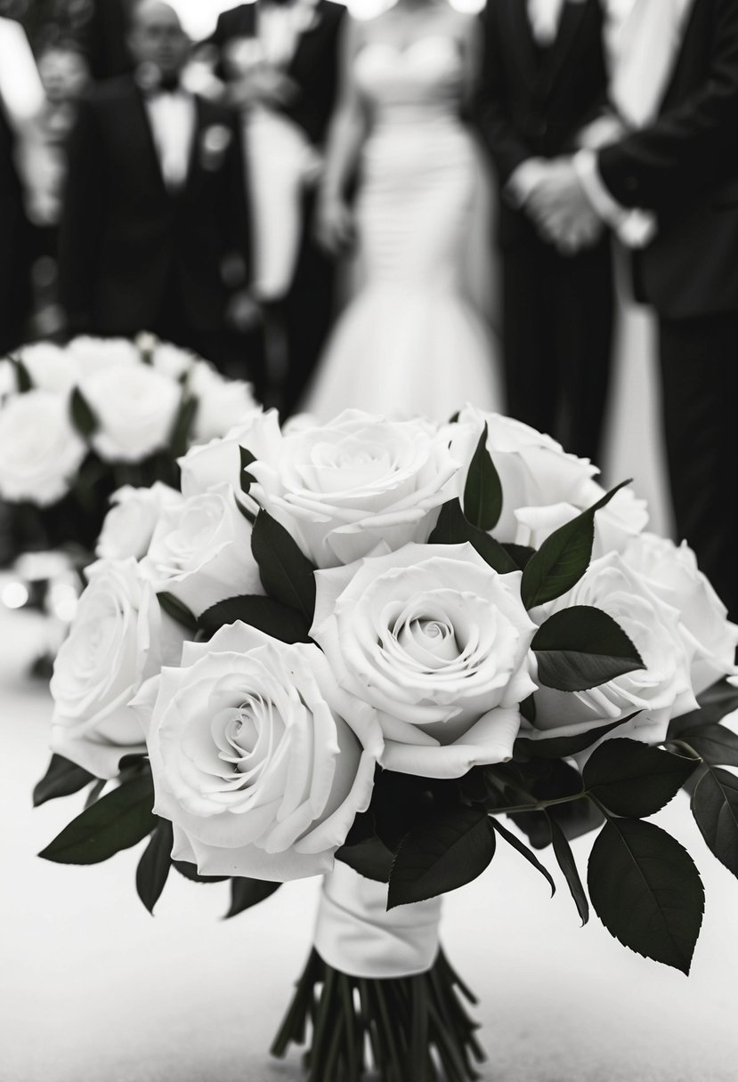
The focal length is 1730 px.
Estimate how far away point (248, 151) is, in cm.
468.6
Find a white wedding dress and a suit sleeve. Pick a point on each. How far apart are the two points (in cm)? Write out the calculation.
White wedding dress: pixel (410, 249), depth ≈ 461.6 cm
Suit sleeve: pixel (82, 220), depth ≈ 450.7 cm
Difference across the image ≈ 85.7 cm
Depth difference = 461.6 − 450.7 = 10.9 cm
Distance = √(difference across the image² + depth difference²) = √(85.7² + 10.9²) = 86.4 cm
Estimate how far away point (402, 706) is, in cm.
190.9
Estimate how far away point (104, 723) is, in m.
1.99
